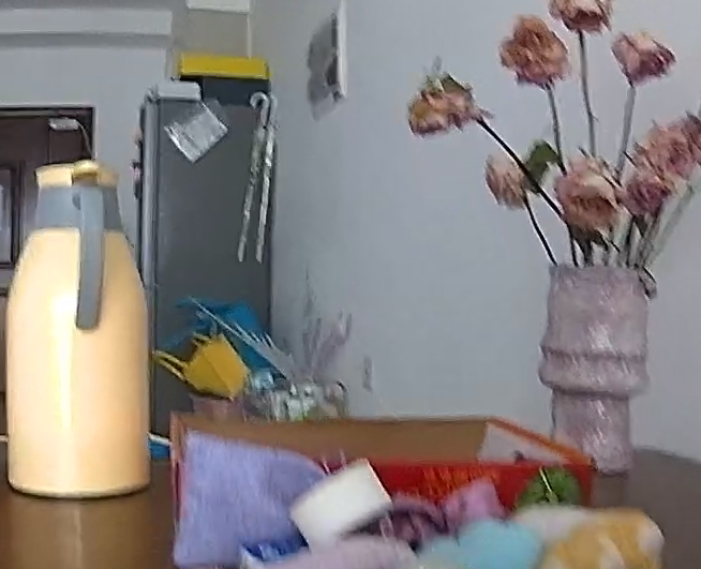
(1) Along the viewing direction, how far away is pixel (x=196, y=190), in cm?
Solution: 339.8cm
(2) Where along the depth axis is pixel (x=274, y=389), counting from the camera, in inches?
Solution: 101.0in
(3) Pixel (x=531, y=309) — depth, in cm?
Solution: 149.2cm
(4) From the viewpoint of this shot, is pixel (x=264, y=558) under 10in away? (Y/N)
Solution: N
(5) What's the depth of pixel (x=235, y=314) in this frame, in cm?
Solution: 303.3cm
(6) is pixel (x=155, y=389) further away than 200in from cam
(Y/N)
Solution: N
